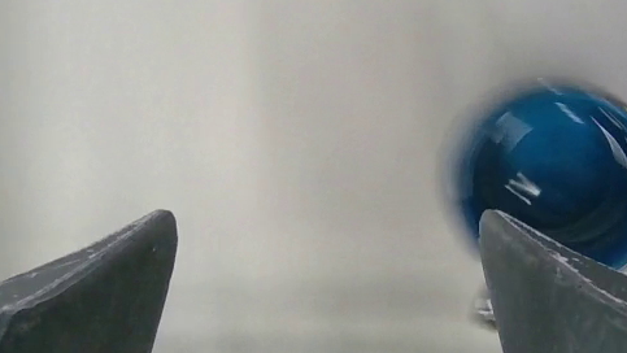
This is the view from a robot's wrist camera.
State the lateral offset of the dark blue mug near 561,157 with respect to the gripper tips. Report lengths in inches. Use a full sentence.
Seen from the wrist camera, the dark blue mug near 561,157 is offset from the fingertips by 5.0 in right.

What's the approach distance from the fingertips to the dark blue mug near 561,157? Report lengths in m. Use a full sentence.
The forward offset of the dark blue mug near 561,157 from the gripper's fingertips along the gripper's axis is 0.097 m.

